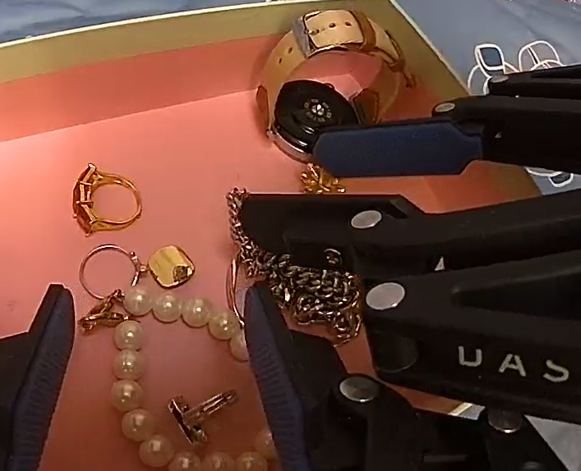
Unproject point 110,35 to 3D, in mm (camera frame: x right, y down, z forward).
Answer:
(-57, -65, 147)

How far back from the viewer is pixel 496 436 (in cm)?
7.5

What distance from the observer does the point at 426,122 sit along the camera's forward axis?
0.145 m

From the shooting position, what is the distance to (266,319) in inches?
4.19

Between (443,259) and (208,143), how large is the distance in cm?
12.1

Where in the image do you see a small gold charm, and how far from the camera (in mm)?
(173, 267), 161 mm

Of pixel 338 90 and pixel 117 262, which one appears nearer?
pixel 117 262

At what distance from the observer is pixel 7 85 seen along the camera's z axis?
0.142 meters

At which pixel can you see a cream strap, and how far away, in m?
[290, 55], 0.167 m

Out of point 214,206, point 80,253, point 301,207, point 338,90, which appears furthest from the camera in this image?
point 338,90

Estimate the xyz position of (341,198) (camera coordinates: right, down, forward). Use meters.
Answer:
(0.013, -0.009, 0.123)

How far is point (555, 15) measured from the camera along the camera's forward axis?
0.957 ft

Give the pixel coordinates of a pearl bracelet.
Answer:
(155, 400)

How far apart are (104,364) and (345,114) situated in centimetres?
13.7

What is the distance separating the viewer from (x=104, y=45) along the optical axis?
0.491 ft

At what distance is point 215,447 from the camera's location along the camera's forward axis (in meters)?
0.139

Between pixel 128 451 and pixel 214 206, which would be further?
pixel 214 206

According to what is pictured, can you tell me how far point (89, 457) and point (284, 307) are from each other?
0.078m

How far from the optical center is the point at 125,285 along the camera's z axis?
0.155 metres

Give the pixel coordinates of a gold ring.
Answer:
(106, 197)

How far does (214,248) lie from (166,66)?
0.069 meters
